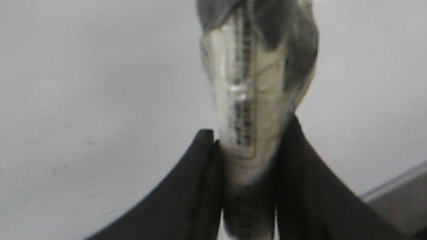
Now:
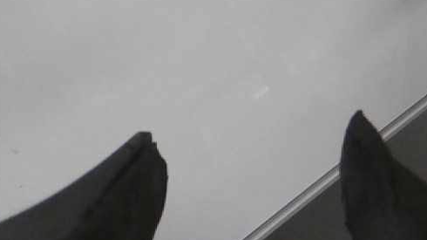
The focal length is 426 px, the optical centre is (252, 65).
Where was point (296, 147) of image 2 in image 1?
[421, 141]
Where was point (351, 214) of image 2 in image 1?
on the gripper
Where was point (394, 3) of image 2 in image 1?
out of view
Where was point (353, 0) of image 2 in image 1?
out of view
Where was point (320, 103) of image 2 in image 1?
out of view
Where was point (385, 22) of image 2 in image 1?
out of view
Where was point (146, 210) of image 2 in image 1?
on the gripper
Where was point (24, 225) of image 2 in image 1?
on the gripper
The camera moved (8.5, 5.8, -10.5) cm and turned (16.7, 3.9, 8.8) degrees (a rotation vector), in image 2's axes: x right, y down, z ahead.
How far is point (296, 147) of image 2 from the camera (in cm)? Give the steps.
Match in image 1: (421, 141)
Lens distortion: small
Without the rotation = (421, 141) rotated by (-16.7, -3.9, -8.8) degrees = (422, 248)
Parallax in x = 422 - 296 = 126 px
Pixels from centre = 422 - 252 = 170 px
Depth = (focal length * move right - pixels from centre * move ahead) / parallax = (426 * 8.5 - 170 * (-10.5)) / 126 = (3621 - (-1785)) / 126 = 5406 / 126 = 42.9 cm
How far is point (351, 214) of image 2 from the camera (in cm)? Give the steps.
Match in image 1: it moves with the camera, so can't triangulate
Depth by eye ≈ 10.8 cm
